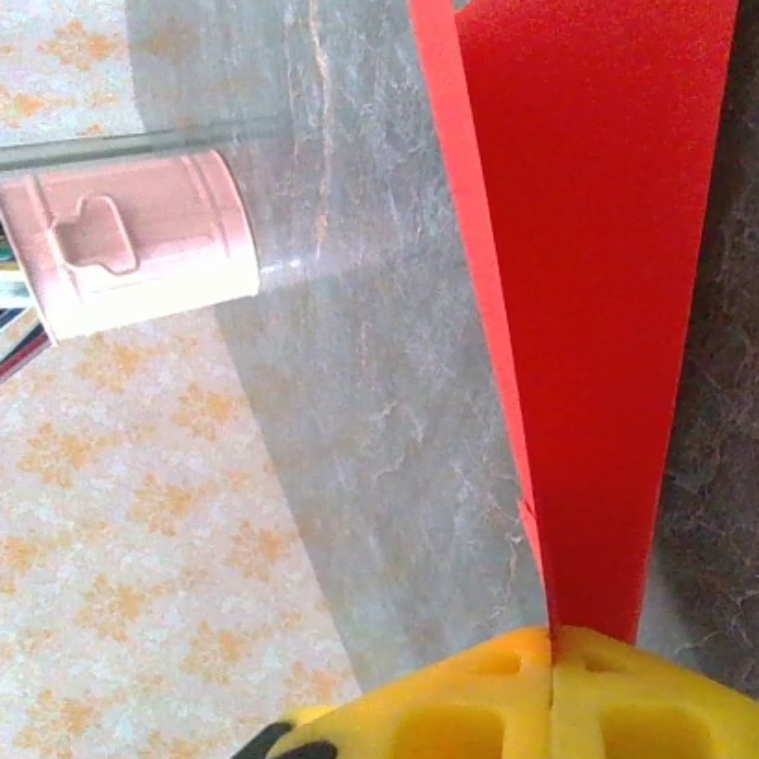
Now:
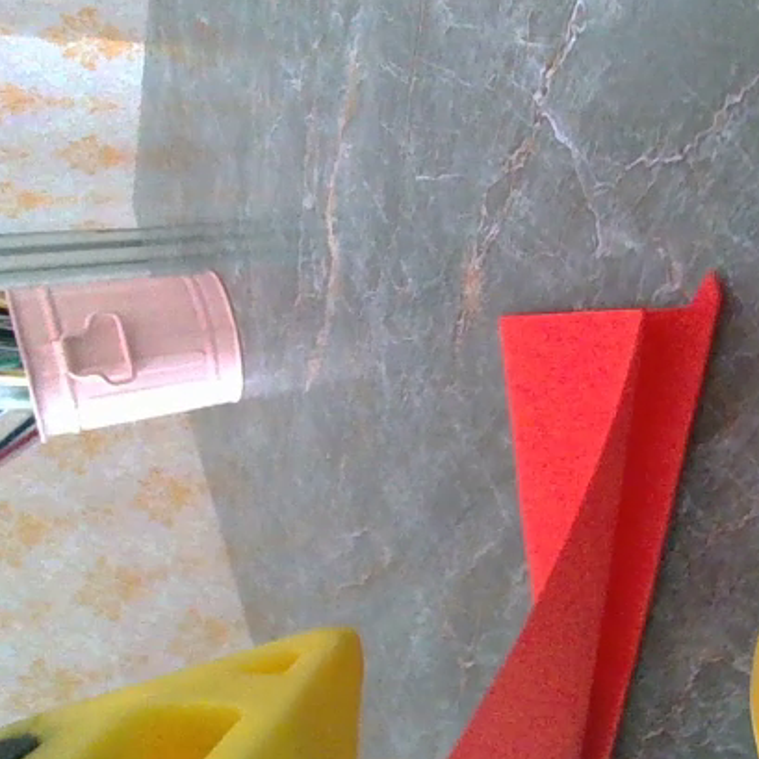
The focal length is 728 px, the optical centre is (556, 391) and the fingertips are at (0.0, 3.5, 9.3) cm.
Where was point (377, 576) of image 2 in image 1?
[412, 455]
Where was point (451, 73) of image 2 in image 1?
out of view
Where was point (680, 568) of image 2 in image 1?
out of view
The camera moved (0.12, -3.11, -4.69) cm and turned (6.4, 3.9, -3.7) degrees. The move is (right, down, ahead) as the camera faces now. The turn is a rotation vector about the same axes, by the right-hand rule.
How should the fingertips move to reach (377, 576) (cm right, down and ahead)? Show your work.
Same point in image 1: (412, 455)
Lens distortion: small
With the camera's turn undone = (412, 455) rotated by (-6.4, -3.9, 3.7) degrees = (350, 528)
Shift in y = 528 - 576 = -48 px
Pixels from centre = 528 - 391 = 137 px
Depth = (focal length * move down - pixels from centre * move ahead) / shift = (728 * (-3.11) - 137 * (-4.69)) / (-48) = (-2264.08 - (-642.53)) / (-48) = -1621.55 / (-48) = 33.8 cm
Right of the camera = (x - centre x) * depth / focal length = (377 - 556) * 33.8 / 728 = -8.3 cm
Down from the camera = (y - centre y) * depth / focal length = (576 - 391) * 33.8 / 728 = 8.6 cm
From the fingertips = (right, down, depth) - fingertips = (-8.3, 8.6, 33.8) - (0.0, 3.5, 9.3) = (-8.3, 5.1, 24.5) cm
Between the fingers? no
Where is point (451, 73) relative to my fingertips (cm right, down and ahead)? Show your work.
Same point in image 1: out of view, so can't triangulate
Depth by eye ≈ 20.8 cm
Right of the camera = (x - centre x) * depth / focal length = (451 - 556) * 20.8 / 728 = -3.0 cm
Down from the camera = (y - centre y) * depth / focal length = (73 - 391) * 20.8 / 728 = -9.1 cm
From the fingertips = (right, down, depth) - fingertips = (-3.0, -9.1, 20.8) - (0.0, 3.5, 9.3) = (-3.0, -12.6, 11.5) cm
Between the fingers? no
